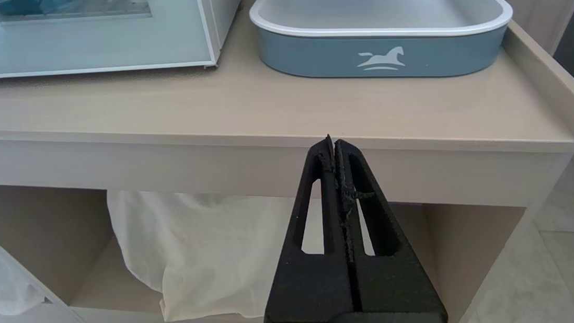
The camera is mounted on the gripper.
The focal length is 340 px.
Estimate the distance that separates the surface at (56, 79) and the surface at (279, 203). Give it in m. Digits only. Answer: 0.361
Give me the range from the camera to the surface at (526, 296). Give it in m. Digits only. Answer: 1.054
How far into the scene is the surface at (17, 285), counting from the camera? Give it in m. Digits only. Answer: 0.778
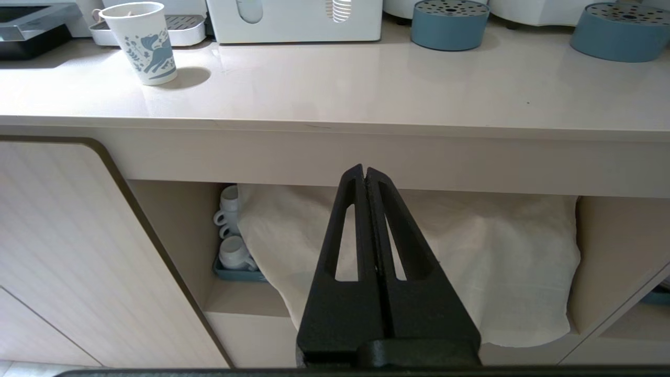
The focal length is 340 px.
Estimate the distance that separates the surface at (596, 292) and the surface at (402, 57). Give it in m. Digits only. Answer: 0.583
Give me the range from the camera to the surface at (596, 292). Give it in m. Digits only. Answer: 0.653
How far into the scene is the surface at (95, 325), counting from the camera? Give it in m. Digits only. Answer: 0.811
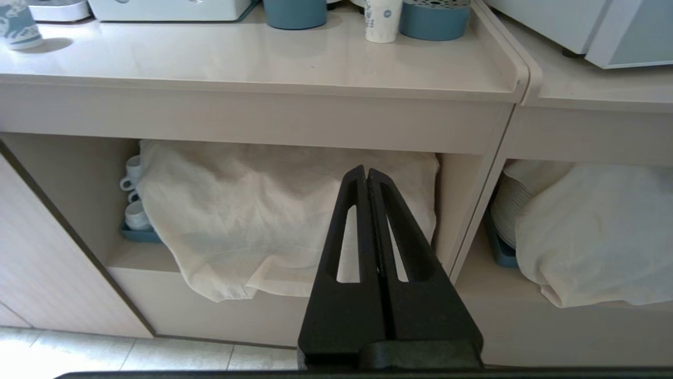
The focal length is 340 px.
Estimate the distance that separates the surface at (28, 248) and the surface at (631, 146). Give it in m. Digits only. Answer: 1.176
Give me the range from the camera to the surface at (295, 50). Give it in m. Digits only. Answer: 0.548
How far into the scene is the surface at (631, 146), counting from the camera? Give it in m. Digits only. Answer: 0.475
